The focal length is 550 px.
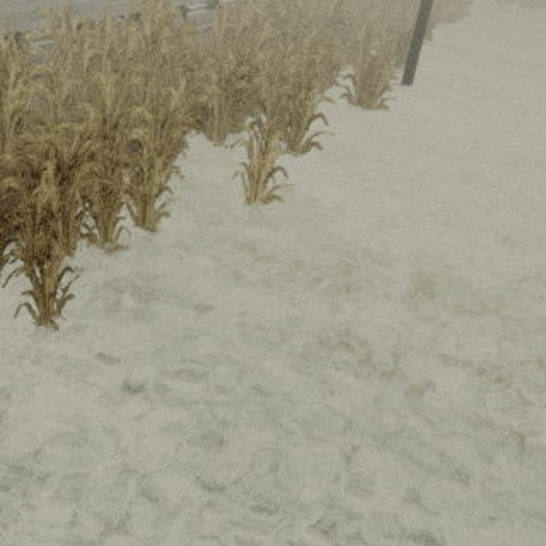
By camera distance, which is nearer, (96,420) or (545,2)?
(96,420)

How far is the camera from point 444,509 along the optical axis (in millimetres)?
4702

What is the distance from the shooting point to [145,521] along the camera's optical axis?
4234 millimetres

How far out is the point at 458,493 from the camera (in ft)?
15.9

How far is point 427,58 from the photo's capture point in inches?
763

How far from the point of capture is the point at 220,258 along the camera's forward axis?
6922 mm

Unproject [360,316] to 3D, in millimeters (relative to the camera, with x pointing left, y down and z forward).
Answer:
(-974, 431, 6422)

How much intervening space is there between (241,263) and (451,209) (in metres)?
3.96

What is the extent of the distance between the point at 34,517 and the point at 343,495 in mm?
2255

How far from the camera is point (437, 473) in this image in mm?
4948

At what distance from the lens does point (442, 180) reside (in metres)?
9.85

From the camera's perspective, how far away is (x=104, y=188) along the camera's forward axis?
5.91 m

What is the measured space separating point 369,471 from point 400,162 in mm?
6724

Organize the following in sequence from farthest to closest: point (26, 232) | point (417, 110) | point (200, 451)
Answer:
1. point (417, 110)
2. point (26, 232)
3. point (200, 451)

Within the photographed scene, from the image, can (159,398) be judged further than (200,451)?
Yes

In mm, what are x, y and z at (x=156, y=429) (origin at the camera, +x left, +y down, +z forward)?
(985, 1243, 4837)

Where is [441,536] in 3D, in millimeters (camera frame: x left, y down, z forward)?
(-1210, 1855, 4523)

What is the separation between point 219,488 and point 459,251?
194 inches

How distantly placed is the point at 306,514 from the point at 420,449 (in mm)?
1221

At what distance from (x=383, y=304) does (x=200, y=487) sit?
3.09m

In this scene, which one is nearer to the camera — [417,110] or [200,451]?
[200,451]

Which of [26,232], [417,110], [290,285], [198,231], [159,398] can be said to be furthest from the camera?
[417,110]

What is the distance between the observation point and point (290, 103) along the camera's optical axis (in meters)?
9.07
